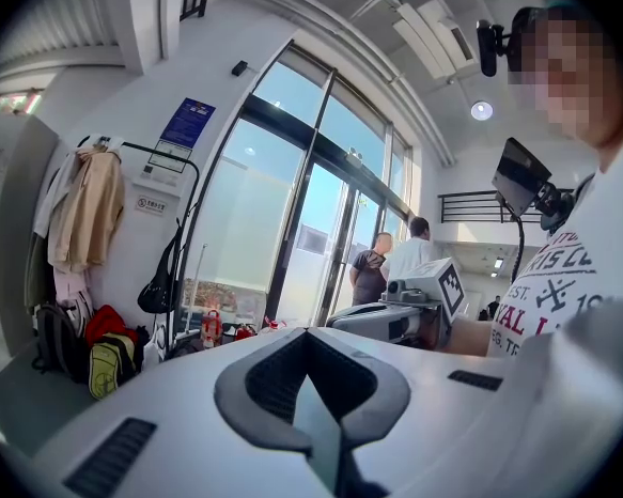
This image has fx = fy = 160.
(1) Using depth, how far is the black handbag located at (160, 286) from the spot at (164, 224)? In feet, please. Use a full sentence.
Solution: The straight-line distance between the black handbag located at (160, 286) and the spot at (164, 224) is 1.7 feet.
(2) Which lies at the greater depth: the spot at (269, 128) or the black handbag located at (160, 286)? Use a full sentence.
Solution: Between the black handbag located at (160, 286) and the spot at (269, 128), the one that lies farther from the camera is the spot at (269, 128).
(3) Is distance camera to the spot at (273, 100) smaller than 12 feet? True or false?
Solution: True.
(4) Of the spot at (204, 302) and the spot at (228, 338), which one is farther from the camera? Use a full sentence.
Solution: Comparing the spot at (204, 302) and the spot at (228, 338), the more distant object is the spot at (204, 302).
